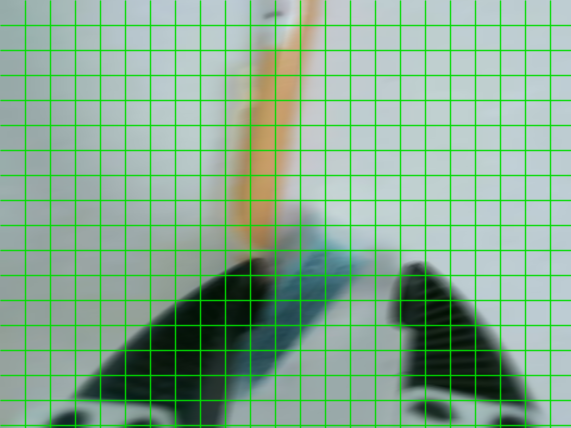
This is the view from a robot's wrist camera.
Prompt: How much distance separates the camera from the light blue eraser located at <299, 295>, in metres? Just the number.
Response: 0.129

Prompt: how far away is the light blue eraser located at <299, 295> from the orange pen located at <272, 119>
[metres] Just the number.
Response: 0.053

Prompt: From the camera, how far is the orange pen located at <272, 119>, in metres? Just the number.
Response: 0.130

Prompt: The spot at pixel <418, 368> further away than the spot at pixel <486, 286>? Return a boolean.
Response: false

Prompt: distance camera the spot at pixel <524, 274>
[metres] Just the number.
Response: 0.147

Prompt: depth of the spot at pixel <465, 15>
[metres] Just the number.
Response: 0.124

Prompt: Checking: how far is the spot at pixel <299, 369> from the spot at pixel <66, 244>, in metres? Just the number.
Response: 0.091

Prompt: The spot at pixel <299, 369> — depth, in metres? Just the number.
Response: 0.159

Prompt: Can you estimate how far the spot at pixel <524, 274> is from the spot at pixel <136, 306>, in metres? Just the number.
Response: 0.132

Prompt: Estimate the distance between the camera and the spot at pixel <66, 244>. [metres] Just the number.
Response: 0.147

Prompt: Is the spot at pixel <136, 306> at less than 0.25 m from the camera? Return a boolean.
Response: true

